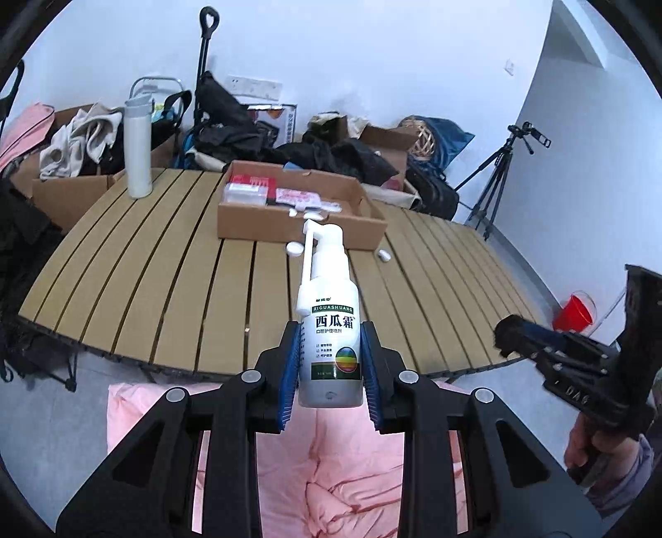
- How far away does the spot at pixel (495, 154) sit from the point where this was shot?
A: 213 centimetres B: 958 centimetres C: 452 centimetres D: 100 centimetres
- D
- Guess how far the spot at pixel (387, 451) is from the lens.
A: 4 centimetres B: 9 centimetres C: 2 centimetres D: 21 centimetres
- D
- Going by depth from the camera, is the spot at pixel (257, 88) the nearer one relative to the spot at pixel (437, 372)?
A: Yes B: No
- B
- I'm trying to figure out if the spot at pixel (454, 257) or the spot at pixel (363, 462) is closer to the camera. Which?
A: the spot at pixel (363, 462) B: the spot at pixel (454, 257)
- A
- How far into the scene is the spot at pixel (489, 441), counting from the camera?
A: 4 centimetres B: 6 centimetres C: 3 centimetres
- A
